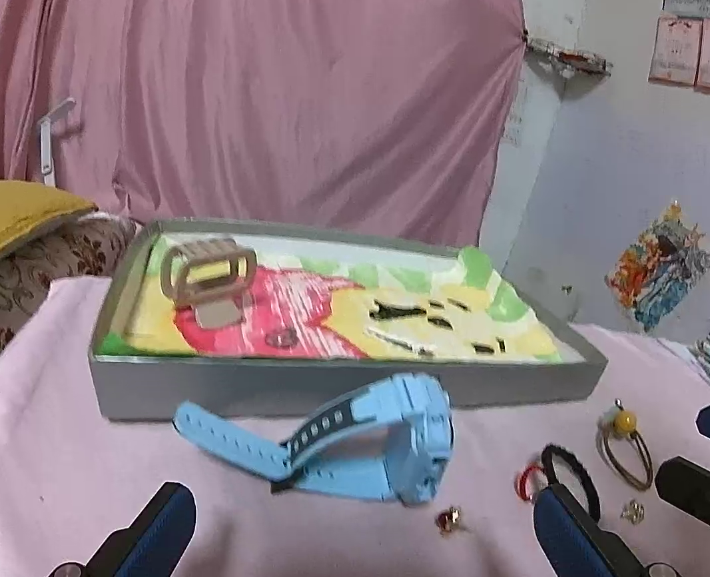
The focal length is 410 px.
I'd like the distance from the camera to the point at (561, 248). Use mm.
About 1355 mm from the camera.
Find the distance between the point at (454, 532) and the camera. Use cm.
It's about 15.2 cm away.
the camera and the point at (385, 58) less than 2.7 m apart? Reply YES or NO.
YES.
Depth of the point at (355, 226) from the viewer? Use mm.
Around 1421 mm.
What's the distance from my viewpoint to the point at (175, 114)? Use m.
1.133 m.
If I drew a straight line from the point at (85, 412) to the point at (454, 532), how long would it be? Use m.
0.187 m or so.
